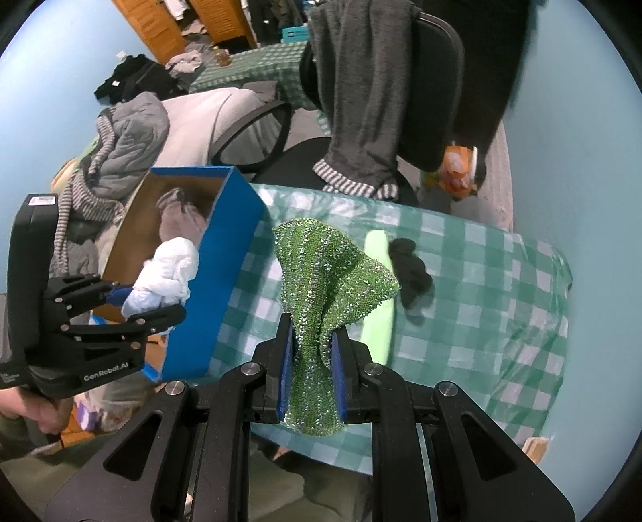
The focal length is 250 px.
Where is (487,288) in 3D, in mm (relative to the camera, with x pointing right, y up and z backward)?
(248, -39, -281)

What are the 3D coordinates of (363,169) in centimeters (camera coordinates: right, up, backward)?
(13.9, 24.1, -61.8)

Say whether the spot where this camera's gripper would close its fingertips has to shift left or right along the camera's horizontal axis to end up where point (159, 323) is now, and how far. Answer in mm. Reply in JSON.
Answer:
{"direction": "left", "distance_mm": 117}

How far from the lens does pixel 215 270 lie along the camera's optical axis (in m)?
0.322

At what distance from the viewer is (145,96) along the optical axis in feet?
3.307

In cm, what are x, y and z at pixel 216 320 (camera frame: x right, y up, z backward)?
(-14.3, -9.1, -34.6)

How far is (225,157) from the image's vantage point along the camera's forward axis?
104.8cm

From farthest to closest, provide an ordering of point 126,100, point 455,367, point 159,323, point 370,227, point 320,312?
1. point 126,100
2. point 370,227
3. point 455,367
4. point 159,323
5. point 320,312

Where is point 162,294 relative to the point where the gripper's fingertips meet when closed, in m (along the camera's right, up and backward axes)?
(-0.118, 0.010, -0.039)

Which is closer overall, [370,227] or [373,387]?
[373,387]

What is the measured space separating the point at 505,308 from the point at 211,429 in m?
0.369

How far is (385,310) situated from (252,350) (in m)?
0.195

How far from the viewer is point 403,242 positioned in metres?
0.305

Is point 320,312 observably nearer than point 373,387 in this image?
No

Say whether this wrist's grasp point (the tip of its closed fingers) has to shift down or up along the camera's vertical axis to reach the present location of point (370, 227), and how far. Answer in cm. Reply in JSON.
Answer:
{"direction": "up", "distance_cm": 8.4}

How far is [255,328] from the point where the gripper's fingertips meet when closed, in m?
0.242

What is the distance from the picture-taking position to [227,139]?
607mm

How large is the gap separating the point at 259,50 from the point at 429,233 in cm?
193.5

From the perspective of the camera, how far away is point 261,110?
62.4 centimetres

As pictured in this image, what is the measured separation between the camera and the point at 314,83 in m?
0.548

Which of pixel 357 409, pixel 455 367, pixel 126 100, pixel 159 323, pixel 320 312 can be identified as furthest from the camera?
pixel 126 100

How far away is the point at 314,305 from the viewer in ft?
0.371

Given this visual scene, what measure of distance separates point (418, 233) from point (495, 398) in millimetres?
268

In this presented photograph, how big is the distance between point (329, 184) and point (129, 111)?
4.203ft

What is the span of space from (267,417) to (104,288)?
194 mm

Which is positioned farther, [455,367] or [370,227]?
[370,227]

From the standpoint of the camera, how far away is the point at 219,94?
104.3 centimetres
